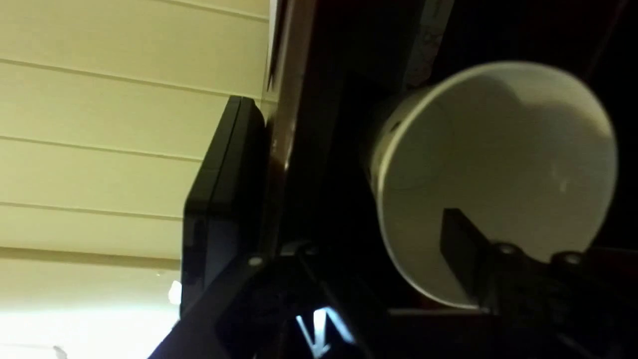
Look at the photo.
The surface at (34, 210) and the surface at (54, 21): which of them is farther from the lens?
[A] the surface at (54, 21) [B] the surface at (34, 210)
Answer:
[B] the surface at (34, 210)
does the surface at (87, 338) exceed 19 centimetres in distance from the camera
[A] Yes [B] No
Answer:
[A] Yes
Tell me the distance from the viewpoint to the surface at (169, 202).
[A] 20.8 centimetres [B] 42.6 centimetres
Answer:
[B] 42.6 centimetres
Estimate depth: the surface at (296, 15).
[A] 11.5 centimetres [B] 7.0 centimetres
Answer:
[A] 11.5 centimetres
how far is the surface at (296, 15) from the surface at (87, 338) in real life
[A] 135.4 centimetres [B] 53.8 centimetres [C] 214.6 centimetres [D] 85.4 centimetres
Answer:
[B] 53.8 centimetres
